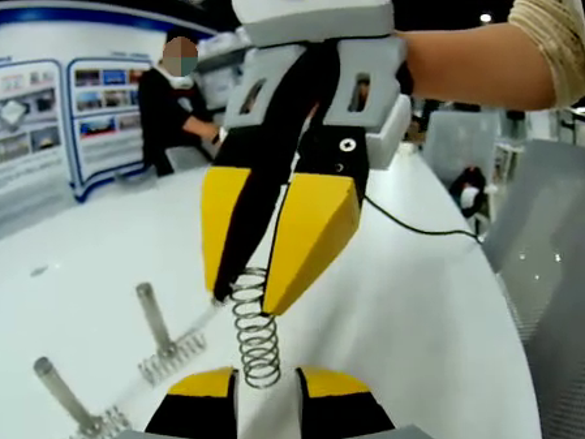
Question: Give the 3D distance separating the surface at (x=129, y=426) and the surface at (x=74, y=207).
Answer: Close to 1.012 meters.

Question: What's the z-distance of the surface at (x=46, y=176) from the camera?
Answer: It's roughly 1.420 meters from the lens.

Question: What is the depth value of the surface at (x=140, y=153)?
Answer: 2.241 meters, roughly.

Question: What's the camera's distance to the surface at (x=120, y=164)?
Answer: Maybe 2.058 meters.

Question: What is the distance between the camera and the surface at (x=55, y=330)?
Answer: 0.180 meters from the camera.

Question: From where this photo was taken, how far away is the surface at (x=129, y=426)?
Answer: 0.107 meters from the camera.

